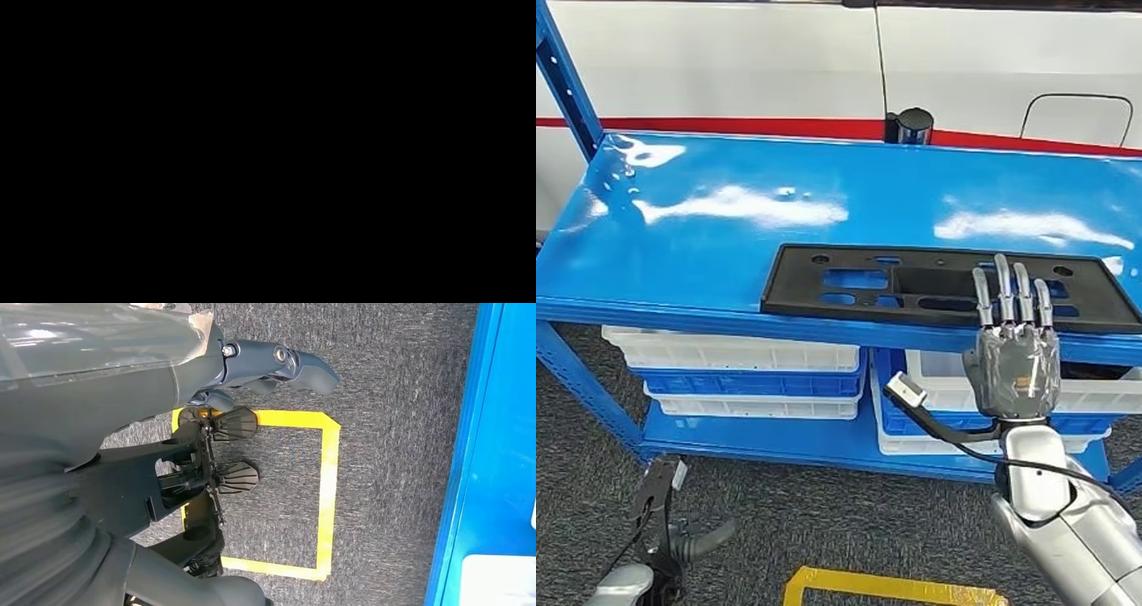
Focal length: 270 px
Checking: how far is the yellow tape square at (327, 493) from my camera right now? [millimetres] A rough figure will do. Maybe 744 millimetres.
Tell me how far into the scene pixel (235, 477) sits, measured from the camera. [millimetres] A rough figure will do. Somewhere near 779 millimetres.
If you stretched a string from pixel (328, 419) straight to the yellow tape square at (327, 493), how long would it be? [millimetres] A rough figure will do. 202 millimetres or so.
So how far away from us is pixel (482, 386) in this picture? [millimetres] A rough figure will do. 384 millimetres, roughly.
